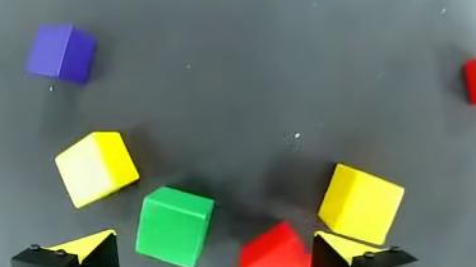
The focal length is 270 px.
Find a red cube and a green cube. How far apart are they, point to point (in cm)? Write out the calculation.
Red cube: pixel (277, 263), depth ≈ 11.2 cm
Green cube: pixel (174, 228), depth ≈ 11.7 cm
Offset in the image plane ≈ 5.0 cm
Depth offset = 11.7 − 11.2 = 0.5 cm
Distance = √(offset in the image plane² + depth offset²) = √(5.0² + 0.5²) = 5.0 cm
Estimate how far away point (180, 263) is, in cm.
11.8
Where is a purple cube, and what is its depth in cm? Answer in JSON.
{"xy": [63, 54], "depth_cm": 12.7}
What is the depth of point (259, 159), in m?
0.142
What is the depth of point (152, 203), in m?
0.118
